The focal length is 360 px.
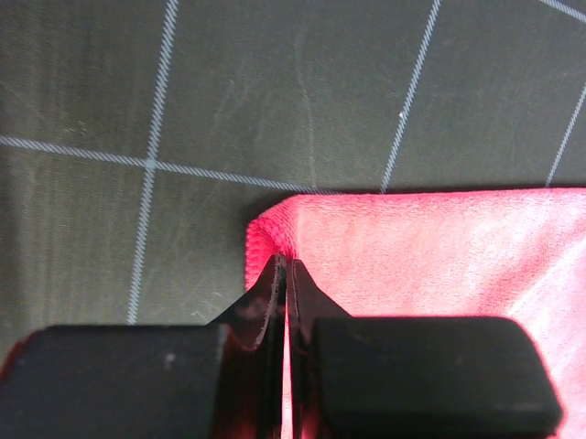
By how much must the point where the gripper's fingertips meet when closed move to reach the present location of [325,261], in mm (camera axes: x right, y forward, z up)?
(18, 20, 0)

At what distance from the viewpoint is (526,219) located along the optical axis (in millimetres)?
198

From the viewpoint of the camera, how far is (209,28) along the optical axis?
131 millimetres

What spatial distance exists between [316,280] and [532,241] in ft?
0.432

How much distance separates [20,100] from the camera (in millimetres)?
121

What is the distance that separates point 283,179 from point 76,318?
0.105 meters

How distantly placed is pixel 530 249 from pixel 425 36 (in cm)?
13.5

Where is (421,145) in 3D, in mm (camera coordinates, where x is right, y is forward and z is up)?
(61, 172, 36)

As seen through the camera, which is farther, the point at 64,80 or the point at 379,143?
the point at 379,143

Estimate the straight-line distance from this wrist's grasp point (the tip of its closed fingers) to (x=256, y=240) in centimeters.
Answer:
1.8

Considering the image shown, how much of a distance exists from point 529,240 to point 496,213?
33 millimetres

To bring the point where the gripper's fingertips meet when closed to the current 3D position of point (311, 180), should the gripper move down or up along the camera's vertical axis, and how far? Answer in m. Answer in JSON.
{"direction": "up", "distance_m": 0.036}

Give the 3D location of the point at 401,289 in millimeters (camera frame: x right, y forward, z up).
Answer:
(56, 188, -36)

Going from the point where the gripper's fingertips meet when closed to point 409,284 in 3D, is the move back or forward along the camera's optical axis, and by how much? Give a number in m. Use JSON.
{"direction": "forward", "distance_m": 0.039}

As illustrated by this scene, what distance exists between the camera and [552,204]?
0.657 feet

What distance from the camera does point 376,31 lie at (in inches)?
5.87

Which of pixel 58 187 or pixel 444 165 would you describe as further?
pixel 444 165

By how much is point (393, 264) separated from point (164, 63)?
136mm

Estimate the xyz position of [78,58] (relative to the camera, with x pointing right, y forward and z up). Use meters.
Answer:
(-0.074, 0.123, 0.056)

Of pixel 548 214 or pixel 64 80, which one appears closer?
pixel 64 80

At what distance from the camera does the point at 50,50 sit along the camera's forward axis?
120 mm

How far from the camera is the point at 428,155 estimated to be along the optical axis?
0.572ft

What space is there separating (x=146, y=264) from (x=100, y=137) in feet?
0.176

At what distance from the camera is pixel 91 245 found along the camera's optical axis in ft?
0.466

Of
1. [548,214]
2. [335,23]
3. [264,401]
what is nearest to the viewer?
[264,401]

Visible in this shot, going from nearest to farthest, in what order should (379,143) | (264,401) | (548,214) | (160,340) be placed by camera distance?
(160,340), (264,401), (379,143), (548,214)

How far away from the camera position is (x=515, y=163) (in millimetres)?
192
